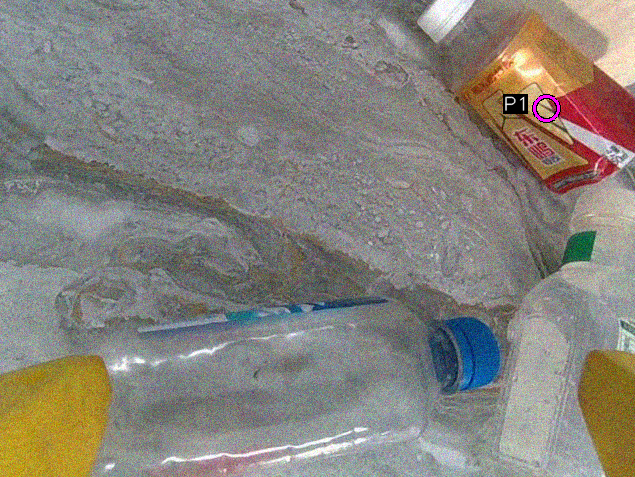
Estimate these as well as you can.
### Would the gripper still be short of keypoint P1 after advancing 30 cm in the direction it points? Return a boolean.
False

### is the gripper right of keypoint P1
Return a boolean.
False

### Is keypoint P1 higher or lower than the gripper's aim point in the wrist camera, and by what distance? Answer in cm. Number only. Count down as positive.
-1.2

